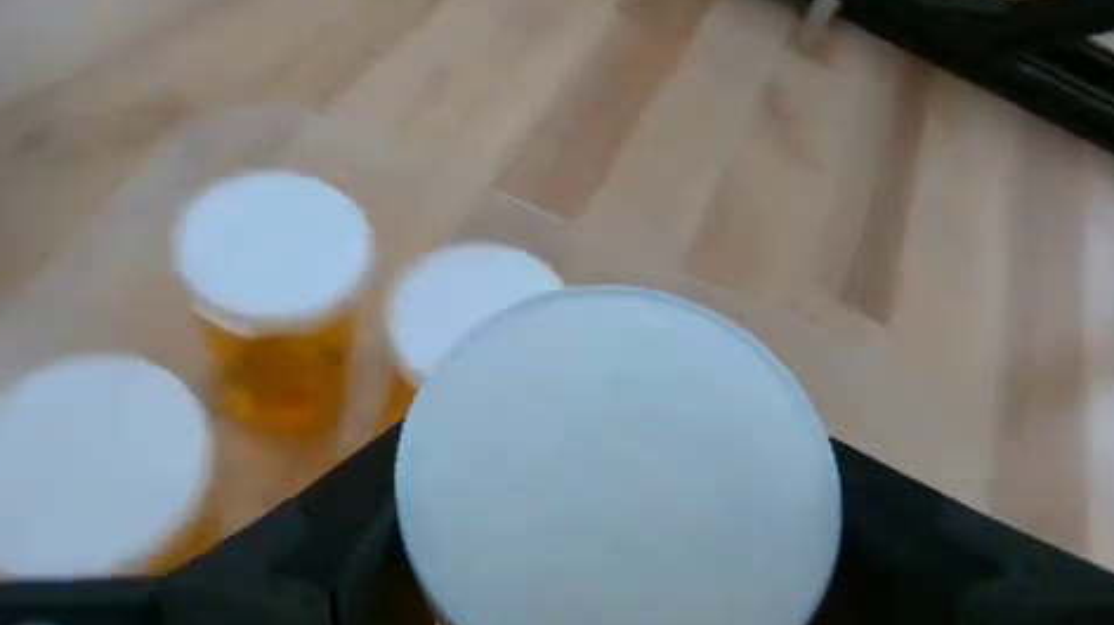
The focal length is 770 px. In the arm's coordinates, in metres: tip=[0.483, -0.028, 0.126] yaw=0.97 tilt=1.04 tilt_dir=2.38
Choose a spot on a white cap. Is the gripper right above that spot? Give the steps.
White cap: pixel (617, 484)
Where the gripper would land: (603, 441)
Offset right in the image: about -0.009 m
Offset up in the image: about -0.019 m
Image right, in the arm's axes = (cos(yaw), sin(yaw)) = (cos(0.97), sin(0.97)) = (0.565, 0.825)
Image up, in the arm's axes = (-sin(yaw), cos(yaw)) = (-0.825, 0.565)
Move = offset right * image right + offset up * image up = -0.009 * (0.565, 0.825) + (-0.019) * (-0.825, 0.565) = (0.011, -0.018) m
Goal = tip + move = (0.483, -0.028) + (0.011, -0.018) = (0.494, -0.046) m
Length of the move = sqrt(0.011^2 + (-0.018)^2) = 0.021 m
Lined up (within 0.02 m)? 0.021 >= 0.02, so no
